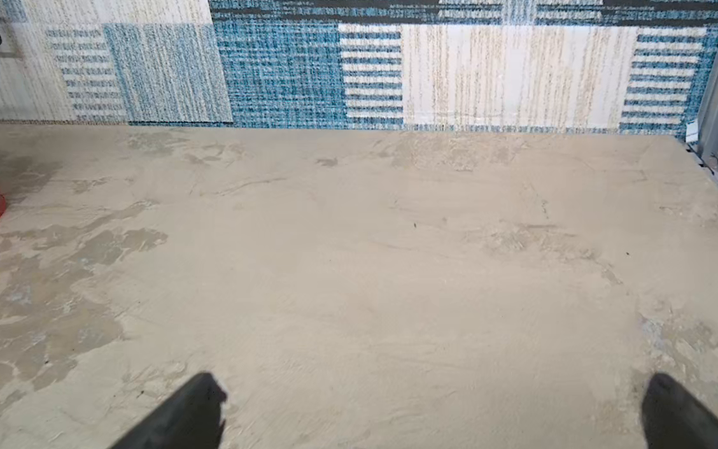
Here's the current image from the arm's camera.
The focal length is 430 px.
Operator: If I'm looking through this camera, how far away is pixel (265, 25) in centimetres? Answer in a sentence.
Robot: The image puts pixel (265, 25) at a depth of 47.6 cm.
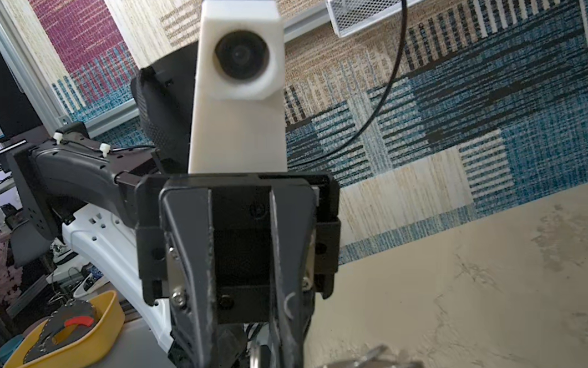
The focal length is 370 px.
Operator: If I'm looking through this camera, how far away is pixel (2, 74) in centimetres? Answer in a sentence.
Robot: The image puts pixel (2, 74) at a depth of 72.0 cm.
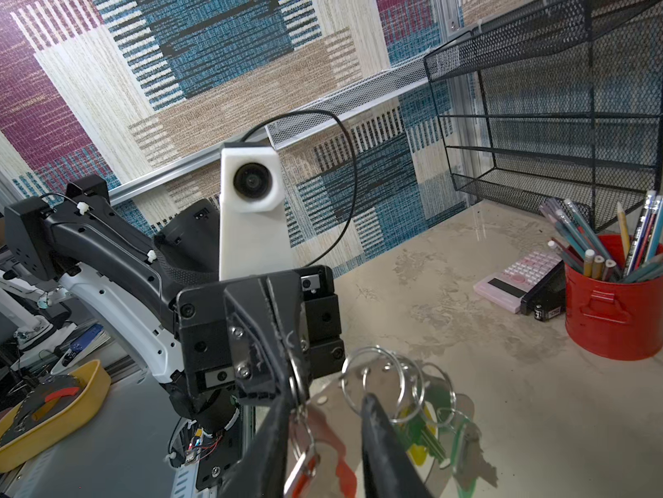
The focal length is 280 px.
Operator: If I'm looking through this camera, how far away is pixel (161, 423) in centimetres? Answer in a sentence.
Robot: The image puts pixel (161, 423) at a depth of 56.0 cm.
